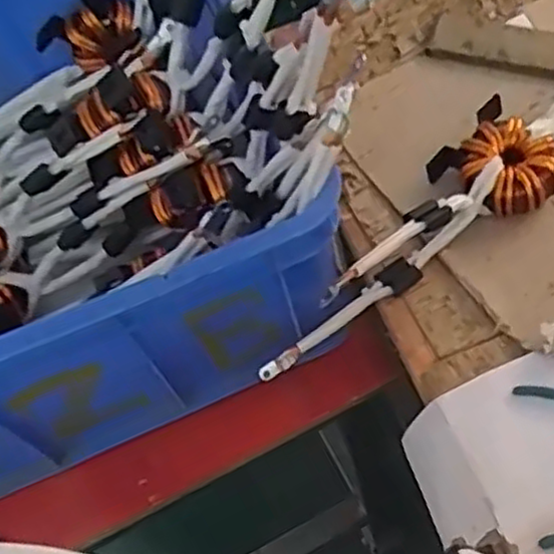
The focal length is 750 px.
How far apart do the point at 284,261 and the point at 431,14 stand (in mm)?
428

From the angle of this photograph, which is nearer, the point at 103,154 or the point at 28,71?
the point at 103,154

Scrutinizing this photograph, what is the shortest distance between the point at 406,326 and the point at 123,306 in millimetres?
248

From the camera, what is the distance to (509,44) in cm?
79.9

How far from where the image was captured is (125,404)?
67.5 centimetres

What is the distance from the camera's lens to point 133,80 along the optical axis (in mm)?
738

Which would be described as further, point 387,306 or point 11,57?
point 11,57

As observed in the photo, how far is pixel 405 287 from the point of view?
0.674 meters

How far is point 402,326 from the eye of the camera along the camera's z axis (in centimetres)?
65.9

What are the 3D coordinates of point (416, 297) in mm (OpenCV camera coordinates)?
(126, 19, 670)

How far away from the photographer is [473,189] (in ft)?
2.215

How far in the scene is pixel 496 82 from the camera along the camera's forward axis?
79.1cm

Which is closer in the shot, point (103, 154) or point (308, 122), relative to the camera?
point (308, 122)

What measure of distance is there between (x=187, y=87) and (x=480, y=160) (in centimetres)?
27.2

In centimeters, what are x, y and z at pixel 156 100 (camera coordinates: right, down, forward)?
(-10.3, -15.5, 73.1)

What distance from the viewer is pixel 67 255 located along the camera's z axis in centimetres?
75.5

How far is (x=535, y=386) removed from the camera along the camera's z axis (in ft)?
1.867

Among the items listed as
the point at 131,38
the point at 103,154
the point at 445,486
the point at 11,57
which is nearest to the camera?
the point at 445,486

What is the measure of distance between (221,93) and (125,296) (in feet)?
0.719

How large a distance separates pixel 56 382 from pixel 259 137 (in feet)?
0.830

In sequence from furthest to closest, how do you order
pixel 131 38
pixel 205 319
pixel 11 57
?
pixel 11 57 > pixel 131 38 > pixel 205 319

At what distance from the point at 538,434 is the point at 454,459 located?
70 mm

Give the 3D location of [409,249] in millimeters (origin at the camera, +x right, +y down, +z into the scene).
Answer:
(121, -25, 677)
